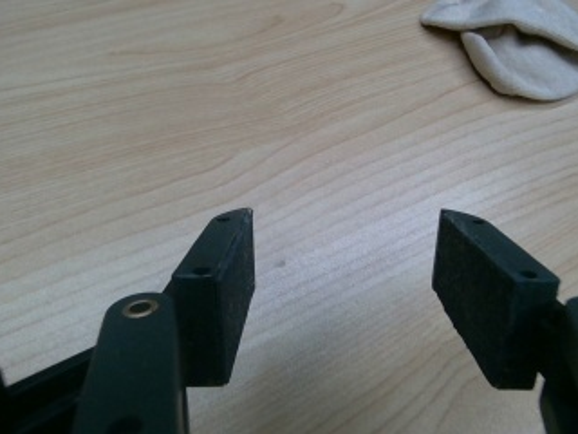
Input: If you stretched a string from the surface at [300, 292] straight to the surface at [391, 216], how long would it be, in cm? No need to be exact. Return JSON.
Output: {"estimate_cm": 5}
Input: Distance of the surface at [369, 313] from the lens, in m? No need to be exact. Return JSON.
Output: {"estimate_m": 0.14}
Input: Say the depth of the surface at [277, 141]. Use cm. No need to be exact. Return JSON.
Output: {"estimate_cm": 18}
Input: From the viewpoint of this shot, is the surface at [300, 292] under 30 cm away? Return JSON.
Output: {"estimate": true}
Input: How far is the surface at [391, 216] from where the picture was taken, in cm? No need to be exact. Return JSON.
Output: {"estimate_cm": 16}
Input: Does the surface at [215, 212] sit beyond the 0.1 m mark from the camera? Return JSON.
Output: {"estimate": true}
